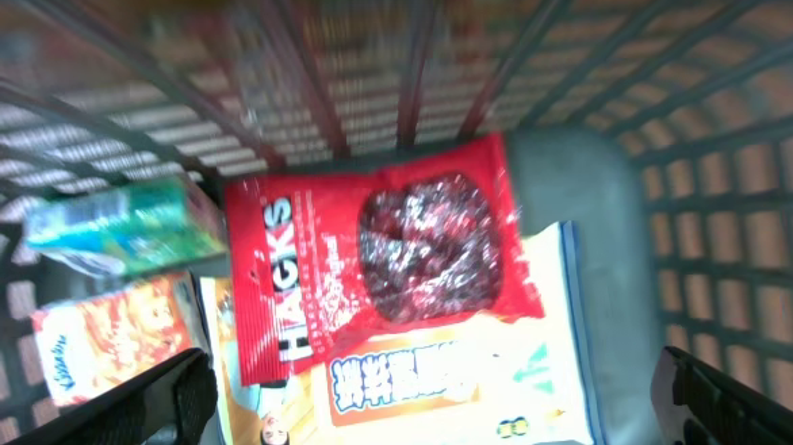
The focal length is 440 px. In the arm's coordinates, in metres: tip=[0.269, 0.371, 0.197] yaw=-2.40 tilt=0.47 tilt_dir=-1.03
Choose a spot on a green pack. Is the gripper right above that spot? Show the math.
Green pack: at (122, 230)
Where the gripper would land: (404, 276)
Error right in the picture ≈ -0.136 m
Error up in the picture ≈ 0.027 m
Picture right, in the arm's axes = (cos(yaw), sin(yaw)) = (cos(-2.40), sin(-2.40)) = (-0.737, -0.675)
Picture up, in the arm's axes = (-sin(yaw), cos(yaw)) = (0.675, -0.737)
Move = error right × picture right + error up × picture up = -0.136 × (-0.737, -0.675) + 0.027 × (0.675, -0.737) = (0.118, 0.072) m
Goal = tip + move = (0.269, 0.371) + (0.118, 0.072) = (0.387, 0.443) m
Length of the move = √(0.118² + 0.072²) = 0.138 m
Lined up (within 0.02 m)? 0.138 ≥ 0.02, so no
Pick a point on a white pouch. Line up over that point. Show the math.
White pouch: at (543, 364)
Where the gripper would land: (404, 276)
Error right in the picture ≈ 0.086 m
Error up in the picture ≈ -0.056 m
Picture right, in the arm's axes = (cos(yaw), sin(yaw)) = (cos(-2.40), sin(-2.40)) = (-0.737, -0.675)
Picture up, in the arm's axes = (-sin(yaw), cos(yaw)) = (0.675, -0.737)
Move = error right × picture right + error up × picture up = 0.086 × (-0.737, -0.675) + (-0.056) × (0.675, -0.737) = (-0.101, -0.017) m
Goal = tip + move = (0.269, 0.371) + (-0.101, -0.017) = (0.168, 0.354) m
Length of the move = √((-0.101)² + (-0.017)²) = 0.102 m
Already lined up (within 0.02 m)? 0.102 ≥ 0.02, so no
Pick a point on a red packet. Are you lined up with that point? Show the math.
Red packet: at (371, 263)
Where the gripper would land: (404, 276)
Error right in the picture ≈ -0.019 m
Error up in the picture ≈ 0.008 m
Picture right, in the arm's axes = (cos(yaw), sin(yaw)) = (cos(-2.40), sin(-2.40)) = (-0.737, -0.675)
Picture up, in the arm's axes = (-sin(yaw), cos(yaw)) = (0.675, -0.737)
Move = error right × picture right + error up × picture up = -0.019 × (-0.737, -0.675) + 0.008 × (0.675, -0.737) = (0.019, 0.007) m
Goal = tip + move = (0.269, 0.371) + (0.019, 0.007) = (0.288, 0.378) m
Length of the move = √(0.019² + 0.007²) = 0.02025 m
Lined up (within 0.02 m)? 0.02025 ≥ 0.02, so no
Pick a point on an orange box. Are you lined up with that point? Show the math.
Orange box: at (117, 338)
Where the gripper would land: (404, 276)
Error right in the picture ≈ -0.150 m
Error up in the picture ≈ -0.031 m
Picture right, in the arm's axes = (cos(yaw), sin(yaw)) = (cos(-2.40), sin(-2.40)) = (-0.737, -0.675)
Picture up, in the arm's axes = (-sin(yaw), cos(yaw)) = (0.675, -0.737)
Move = error right × picture right + error up × picture up = -0.150 × (-0.737, -0.675) + (-0.031) × (0.675, -0.737) = (0.090, 0.124) m
Goal = tip + move = (0.269, 0.371) + (0.090, 0.124) = (0.359, 0.495) m
Length of the move = √(0.090² + 0.124²) = 0.153 m
Lined up (within 0.02 m)? 0.153 ≥ 0.02, so no
